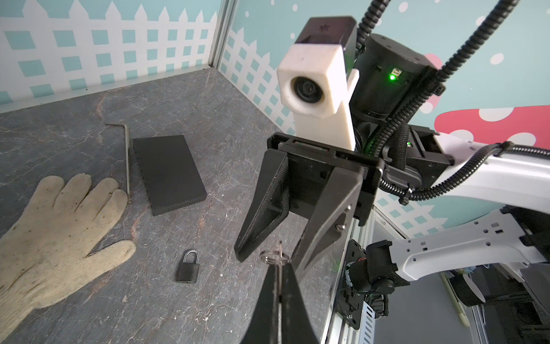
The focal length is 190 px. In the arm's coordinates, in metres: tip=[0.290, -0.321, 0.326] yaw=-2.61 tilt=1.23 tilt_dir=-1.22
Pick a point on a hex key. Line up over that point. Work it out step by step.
Hex key: at (127, 162)
Where the gripper would land: (185, 325)
Gap right in the picture ≈ -0.184 m
Gap up in the picture ≈ 0.241 m
Picture right, in the arm's axes = (cos(yaw), sin(yaw)) = (cos(-2.61), sin(-2.61)) = (-0.862, -0.507)
Picture up, in the arm's axes = (-sin(yaw), cos(yaw)) = (0.507, -0.862)
Move = gap right × picture right + gap up × picture up = -0.184 × (-0.862, -0.507) + 0.241 × (0.507, -0.862) = (0.281, -0.114) m
Goal = tip + move = (0.290, -0.321) + (0.281, -0.114) = (0.571, -0.435) m
Length of the move = √(0.281² + (-0.114)²) = 0.303 m
Lined up before moving (within 0.02 m)? 0.303 ≥ 0.02, so no
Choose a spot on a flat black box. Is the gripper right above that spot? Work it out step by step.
Flat black box: at (168, 174)
Where the gripper would land: (185, 325)
Gap right in the picture ≈ -0.105 m
Gap up in the picture ≈ 0.226 m
Picture right, in the arm's axes = (cos(yaw), sin(yaw)) = (cos(-2.61), sin(-2.61)) = (-0.862, -0.507)
Picture up, in the arm's axes = (-sin(yaw), cos(yaw)) = (0.507, -0.862)
Move = gap right × picture right + gap up × picture up = -0.105 × (-0.862, -0.507) + 0.226 × (0.507, -0.862) = (0.205, -0.142) m
Goal = tip + move = (0.290, -0.321) + (0.205, -0.142) = (0.495, -0.463) m
Length of the move = √(0.205² + (-0.142)²) = 0.249 m
Lined up (within 0.02 m)? 0.249 ≥ 0.02, so no
